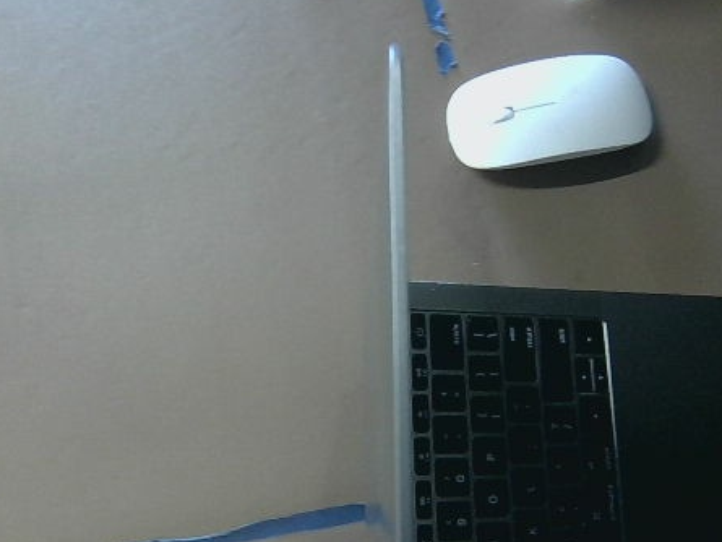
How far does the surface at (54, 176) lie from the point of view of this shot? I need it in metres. 0.437 m.
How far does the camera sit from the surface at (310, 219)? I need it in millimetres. 428 mm.
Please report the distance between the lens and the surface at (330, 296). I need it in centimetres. 41.5 cm.
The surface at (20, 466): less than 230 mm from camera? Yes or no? No.
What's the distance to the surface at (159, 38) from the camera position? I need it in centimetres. 46.1 cm.
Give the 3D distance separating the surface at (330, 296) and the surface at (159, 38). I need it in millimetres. 191 mm.
